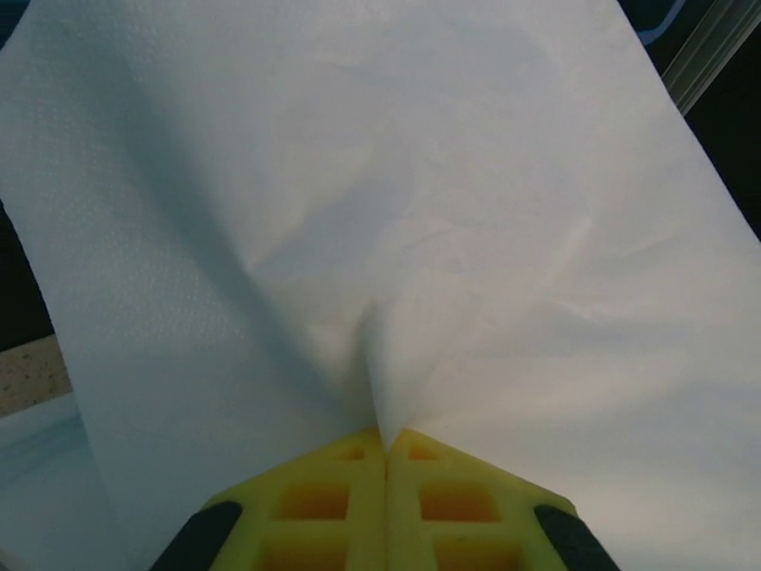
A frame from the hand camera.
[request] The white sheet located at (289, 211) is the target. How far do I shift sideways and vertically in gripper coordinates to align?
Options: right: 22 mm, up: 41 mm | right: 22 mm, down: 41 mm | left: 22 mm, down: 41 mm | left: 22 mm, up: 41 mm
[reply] left: 22 mm, up: 41 mm
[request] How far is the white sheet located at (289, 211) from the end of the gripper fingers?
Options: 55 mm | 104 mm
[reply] 55 mm
